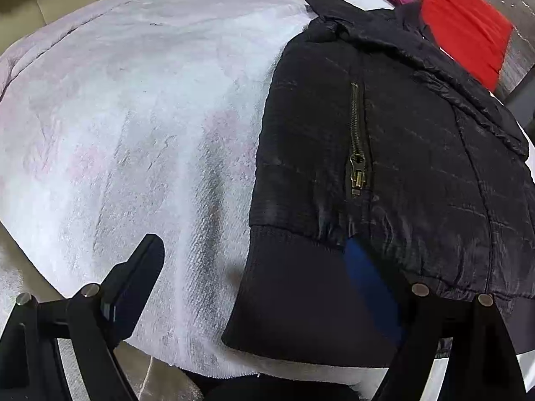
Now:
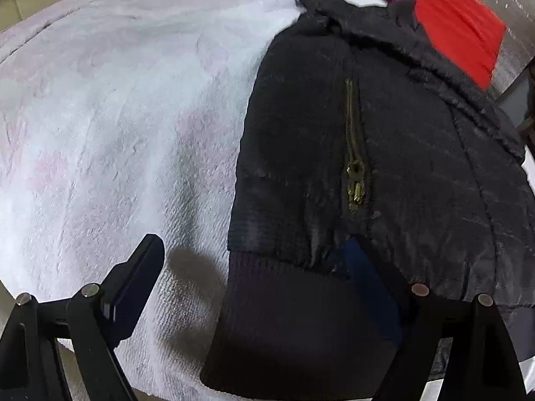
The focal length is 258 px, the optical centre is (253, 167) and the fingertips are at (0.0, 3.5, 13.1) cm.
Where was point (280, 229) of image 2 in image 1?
[292, 207]
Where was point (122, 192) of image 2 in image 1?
[156, 179]
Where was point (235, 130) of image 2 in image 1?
[253, 128]
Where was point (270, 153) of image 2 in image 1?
[284, 146]
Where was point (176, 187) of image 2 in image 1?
[204, 175]
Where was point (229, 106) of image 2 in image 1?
[248, 107]
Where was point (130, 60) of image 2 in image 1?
[157, 65]
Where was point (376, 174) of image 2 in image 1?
[376, 165]
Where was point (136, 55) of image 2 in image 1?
[162, 61]
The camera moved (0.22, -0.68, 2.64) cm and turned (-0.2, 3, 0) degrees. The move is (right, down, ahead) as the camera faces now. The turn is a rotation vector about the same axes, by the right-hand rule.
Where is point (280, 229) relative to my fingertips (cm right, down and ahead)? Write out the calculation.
Same point in image 1: (292, 207)
Lens distortion: small
Corrected for the turn = (292, 207) rotated by (0.2, -3, 0) degrees = (278, 206)
Disparity in y = 206 − 229 = -23 px
Pixels from centre = 206 − 167 = 39 px
Depth = (focal length × move down − pixels from centre × move ahead) / disparity = (258 × (-0.68) − 39 × 2.64) / (-23) = (-175.44 − 102.96) / (-23) = -278.4 / (-23) = 12.1 cm
Right of the camera = (x − centre x) × depth / focal length = (280 − 253) × 12.1 / 258 = 1.3 cm
Down from the camera = (y − centre y) × depth / focal length = (229 − 167) × 12.1 / 258 = 2.9 cm
Offset = (right, down, depth) − fingertips = (1.3, 2.9, 12.1) − (0.0, 3.5, 13.1) = (1.3, -0.6, -1.0) cm
Between the fingers? yes
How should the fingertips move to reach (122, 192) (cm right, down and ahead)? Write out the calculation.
Same point in image 1: (156, 179)
Lens distortion: too large to triangulate
Depth by eye ≈ 14.0 cm
Right of the camera ≈ -7.8 cm
Down from the camera ≈ 1.5 cm
Offset = (right, down, depth) − fingertips = (-7.8, 1.5, 14.0) − (0.0, 3.5, 13.1) = (-7.8, -2.0, 0.9) cm
Between the fingers? no
